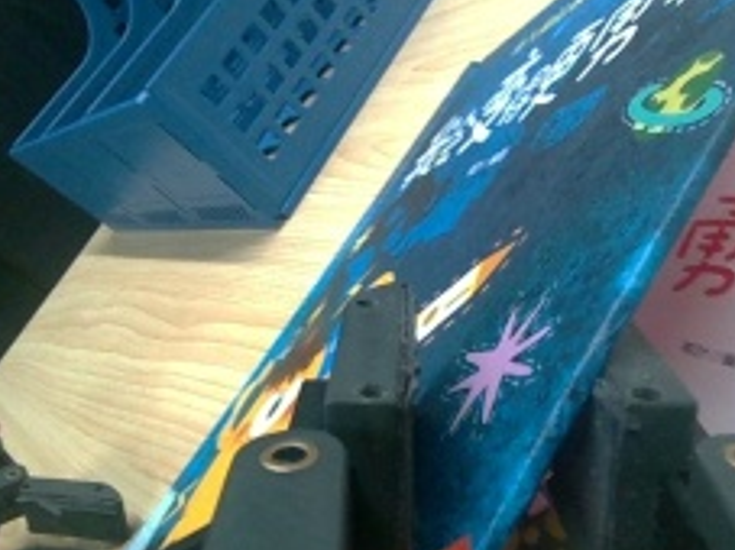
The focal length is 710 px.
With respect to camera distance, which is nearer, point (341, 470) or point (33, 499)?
point (341, 470)

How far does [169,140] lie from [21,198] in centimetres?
97.9

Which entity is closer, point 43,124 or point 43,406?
point 43,406

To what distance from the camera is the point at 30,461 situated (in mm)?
393

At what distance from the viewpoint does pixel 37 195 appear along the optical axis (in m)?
1.206

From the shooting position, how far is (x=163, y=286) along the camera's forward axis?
420 mm

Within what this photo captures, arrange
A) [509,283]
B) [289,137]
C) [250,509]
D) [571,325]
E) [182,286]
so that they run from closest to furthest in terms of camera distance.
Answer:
[250,509] < [571,325] < [509,283] < [289,137] < [182,286]

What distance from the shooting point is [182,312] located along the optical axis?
0.378 meters

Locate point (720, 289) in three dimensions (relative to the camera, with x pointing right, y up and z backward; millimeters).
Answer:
(86, -3, -165)

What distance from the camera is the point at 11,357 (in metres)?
0.544

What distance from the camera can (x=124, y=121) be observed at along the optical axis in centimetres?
34.5

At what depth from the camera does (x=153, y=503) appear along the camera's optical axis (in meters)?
0.281

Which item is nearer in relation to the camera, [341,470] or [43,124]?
[341,470]

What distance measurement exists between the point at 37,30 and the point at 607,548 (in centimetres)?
131.7

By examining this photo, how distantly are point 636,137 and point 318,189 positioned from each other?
0.256m

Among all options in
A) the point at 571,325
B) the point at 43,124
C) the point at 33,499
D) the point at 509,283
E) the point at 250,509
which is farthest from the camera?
the point at 43,124

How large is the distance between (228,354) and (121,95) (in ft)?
0.554

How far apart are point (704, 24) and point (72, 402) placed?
0.380 meters

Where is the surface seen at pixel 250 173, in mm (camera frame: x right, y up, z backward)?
(-56, 49, -349)

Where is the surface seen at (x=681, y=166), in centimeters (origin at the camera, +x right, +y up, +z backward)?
(4.1, 1.4, -8.8)

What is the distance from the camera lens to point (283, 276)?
0.325 m

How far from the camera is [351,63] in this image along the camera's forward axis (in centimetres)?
38.5

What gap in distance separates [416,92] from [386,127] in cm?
2.3
